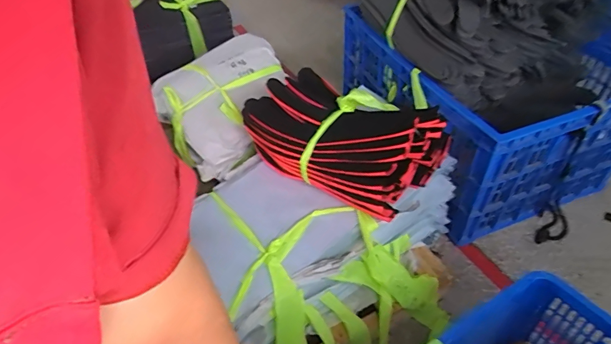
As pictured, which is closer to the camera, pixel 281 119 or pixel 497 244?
pixel 281 119

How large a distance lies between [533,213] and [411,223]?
1.713 ft

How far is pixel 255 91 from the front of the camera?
1244mm

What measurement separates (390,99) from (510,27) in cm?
39.5

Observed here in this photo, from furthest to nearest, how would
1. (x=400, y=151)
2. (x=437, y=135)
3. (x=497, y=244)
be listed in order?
(x=497, y=244) → (x=437, y=135) → (x=400, y=151)

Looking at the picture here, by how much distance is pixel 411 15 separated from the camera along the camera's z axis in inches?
46.65

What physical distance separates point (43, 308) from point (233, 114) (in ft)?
3.656

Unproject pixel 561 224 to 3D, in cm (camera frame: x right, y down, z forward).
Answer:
(76.8, 15.7, 128.0)

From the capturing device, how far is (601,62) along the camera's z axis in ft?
4.855

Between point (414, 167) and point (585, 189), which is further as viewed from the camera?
point (585, 189)

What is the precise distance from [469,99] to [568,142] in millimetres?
278

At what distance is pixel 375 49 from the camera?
52.97 inches

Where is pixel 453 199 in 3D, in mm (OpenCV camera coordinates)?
(389, 71, 1120)

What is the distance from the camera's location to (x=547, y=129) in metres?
1.029

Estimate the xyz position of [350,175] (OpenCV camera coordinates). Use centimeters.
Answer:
(10.0, 0.8, 94.5)

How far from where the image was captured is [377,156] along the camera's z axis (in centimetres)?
93.0

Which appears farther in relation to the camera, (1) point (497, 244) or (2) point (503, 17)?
(1) point (497, 244)

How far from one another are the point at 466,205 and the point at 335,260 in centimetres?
50.1

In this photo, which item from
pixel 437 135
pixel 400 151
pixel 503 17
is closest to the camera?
pixel 400 151

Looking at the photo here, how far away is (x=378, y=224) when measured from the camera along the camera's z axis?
1.006m

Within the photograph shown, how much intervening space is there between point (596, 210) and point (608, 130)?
0.319 meters

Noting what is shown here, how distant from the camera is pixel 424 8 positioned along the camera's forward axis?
1.124 m

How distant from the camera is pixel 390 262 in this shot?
3.241 ft
